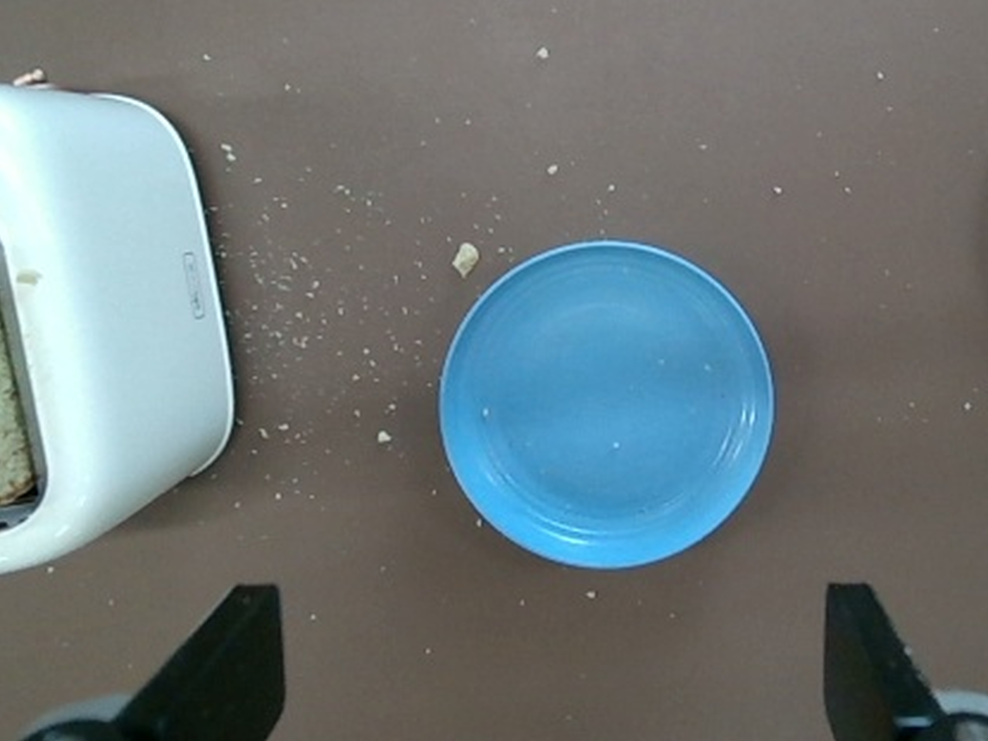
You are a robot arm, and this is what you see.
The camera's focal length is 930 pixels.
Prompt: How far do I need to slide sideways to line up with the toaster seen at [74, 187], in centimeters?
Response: 23.5 cm to the left, more or less.

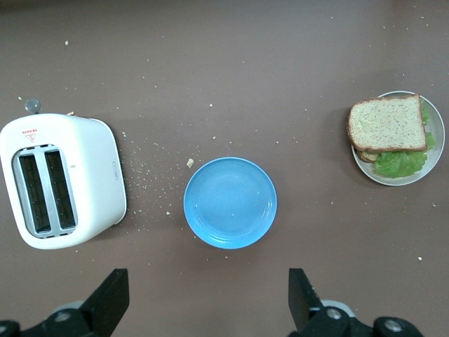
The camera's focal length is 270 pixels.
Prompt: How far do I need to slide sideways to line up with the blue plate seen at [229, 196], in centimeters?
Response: 1.6 cm to the right, more or less.

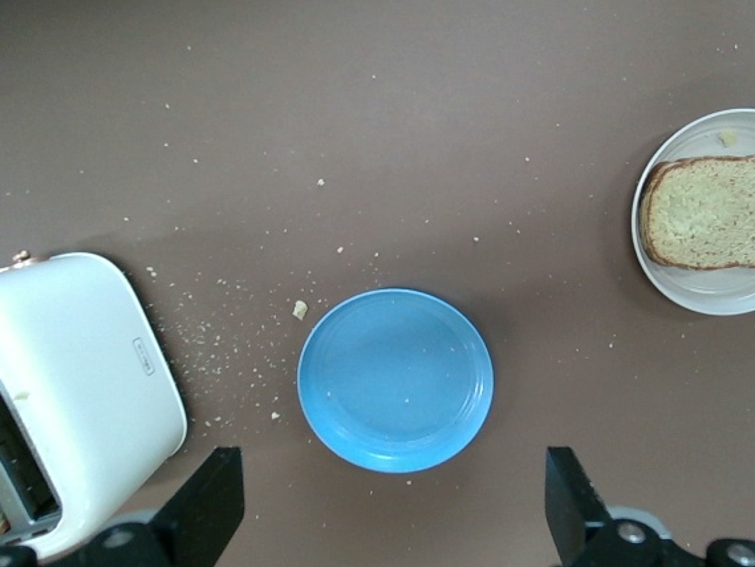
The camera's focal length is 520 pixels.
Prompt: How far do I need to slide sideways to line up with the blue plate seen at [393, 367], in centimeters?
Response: 2.7 cm to the left, more or less.

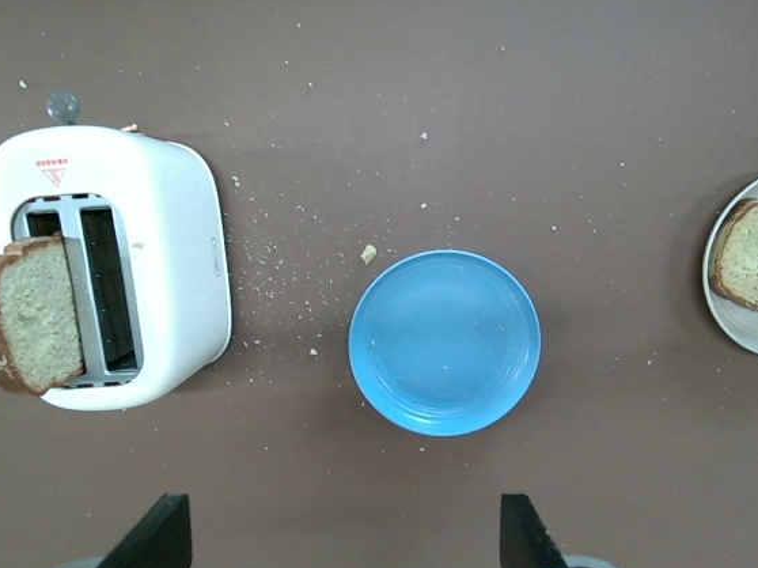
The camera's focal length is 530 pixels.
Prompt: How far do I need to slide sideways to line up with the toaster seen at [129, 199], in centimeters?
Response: 17.6 cm to the left, more or less.

